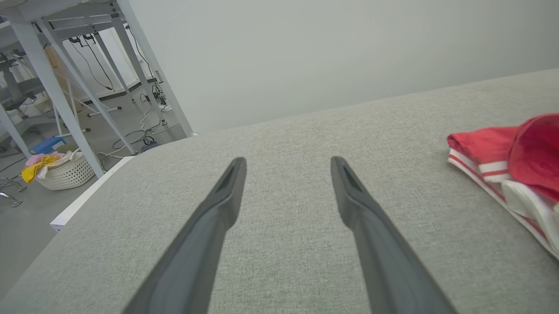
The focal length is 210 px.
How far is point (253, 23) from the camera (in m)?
0.519
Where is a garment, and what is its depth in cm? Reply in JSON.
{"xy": [502, 148], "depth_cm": 19.4}
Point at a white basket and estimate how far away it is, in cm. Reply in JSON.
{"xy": [65, 174], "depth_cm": 101.4}
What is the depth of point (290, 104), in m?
0.648
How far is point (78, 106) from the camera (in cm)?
211.6
